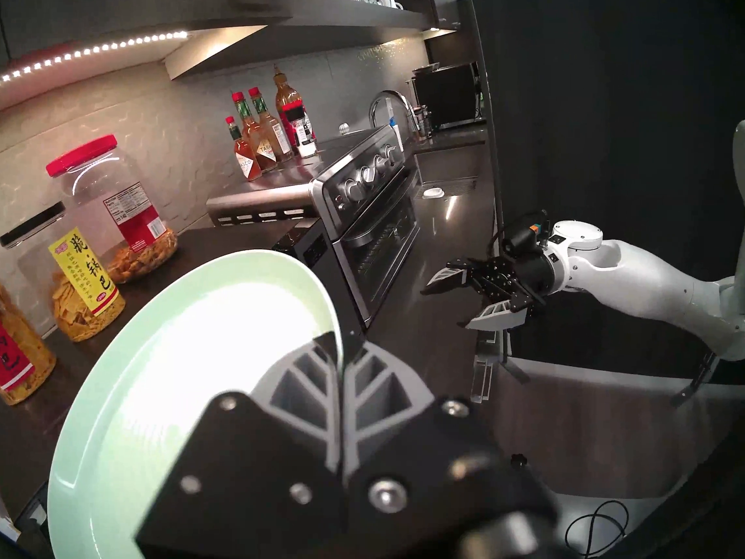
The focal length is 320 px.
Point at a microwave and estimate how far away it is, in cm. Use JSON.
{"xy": [446, 90], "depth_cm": 184.4}
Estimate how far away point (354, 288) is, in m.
0.594
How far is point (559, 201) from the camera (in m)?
0.895
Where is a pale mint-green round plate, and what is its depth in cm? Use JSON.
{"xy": [206, 339], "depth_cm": 17.8}
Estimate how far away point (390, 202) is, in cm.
64.9
